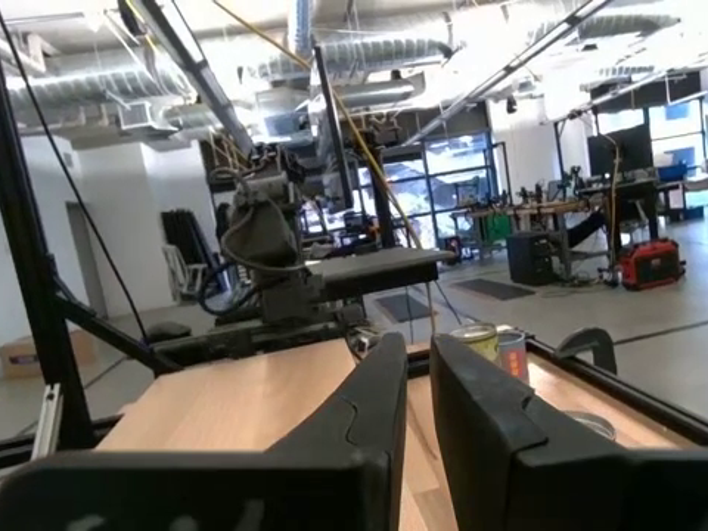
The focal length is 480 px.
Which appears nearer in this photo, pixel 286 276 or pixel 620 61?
pixel 286 276

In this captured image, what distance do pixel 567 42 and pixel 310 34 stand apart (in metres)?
2.454

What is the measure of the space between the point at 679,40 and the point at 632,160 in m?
2.004

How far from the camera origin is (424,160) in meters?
5.582

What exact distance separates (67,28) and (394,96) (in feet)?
9.688

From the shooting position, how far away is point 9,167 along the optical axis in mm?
642

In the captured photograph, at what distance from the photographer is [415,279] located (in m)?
1.200

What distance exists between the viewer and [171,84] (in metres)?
4.105

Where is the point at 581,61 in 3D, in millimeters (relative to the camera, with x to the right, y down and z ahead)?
(2552, -2282, 5213)

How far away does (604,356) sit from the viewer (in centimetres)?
69.4

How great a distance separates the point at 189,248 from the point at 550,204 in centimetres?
393.7

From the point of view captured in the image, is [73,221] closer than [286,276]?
No

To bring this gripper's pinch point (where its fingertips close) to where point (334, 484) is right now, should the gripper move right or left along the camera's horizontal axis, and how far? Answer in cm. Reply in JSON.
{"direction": "left", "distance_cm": 1.7}

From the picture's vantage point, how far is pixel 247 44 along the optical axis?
12.878 feet

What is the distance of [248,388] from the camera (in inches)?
16.14

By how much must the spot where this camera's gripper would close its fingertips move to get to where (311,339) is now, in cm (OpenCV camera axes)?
(-6.0, 6.2, 41.3)

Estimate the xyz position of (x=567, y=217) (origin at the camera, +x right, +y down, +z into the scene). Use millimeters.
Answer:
(2222, -497, 4874)

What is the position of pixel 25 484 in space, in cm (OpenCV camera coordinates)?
(-2.5, 1.6, 3.7)

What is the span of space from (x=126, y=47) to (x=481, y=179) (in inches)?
150.28

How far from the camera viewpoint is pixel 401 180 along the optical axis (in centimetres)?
561.0

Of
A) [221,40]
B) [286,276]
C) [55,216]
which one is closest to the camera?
[286,276]

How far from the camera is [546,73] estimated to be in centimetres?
524.7

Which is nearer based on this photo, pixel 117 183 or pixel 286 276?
pixel 286 276

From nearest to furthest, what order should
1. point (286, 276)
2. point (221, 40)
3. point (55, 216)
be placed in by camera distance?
point (286, 276) < point (221, 40) < point (55, 216)

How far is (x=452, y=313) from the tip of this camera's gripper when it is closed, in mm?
4035

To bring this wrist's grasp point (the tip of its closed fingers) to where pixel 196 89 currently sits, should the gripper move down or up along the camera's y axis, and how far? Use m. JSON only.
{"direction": "up", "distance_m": 1.314}

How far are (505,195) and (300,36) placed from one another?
9.840 ft
